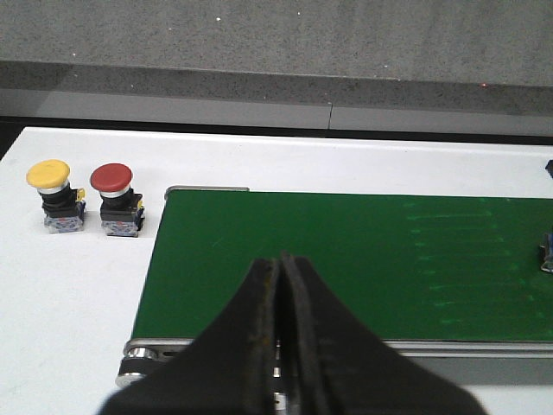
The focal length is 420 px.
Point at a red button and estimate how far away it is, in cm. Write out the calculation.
Position in the image: (110, 177)
Opposite edges: (91, 177), (131, 177)
Apparent size = 131 - 91 = 40 px
Real size: about 3.7 cm
Distance from the camera = focal length * real size / apparent size = 420 * 3.7 / 40 = 38.9 cm
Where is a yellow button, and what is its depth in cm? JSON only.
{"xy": [48, 173], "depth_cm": 40.8}
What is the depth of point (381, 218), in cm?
38.8
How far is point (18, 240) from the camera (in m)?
0.441
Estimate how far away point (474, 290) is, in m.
0.335
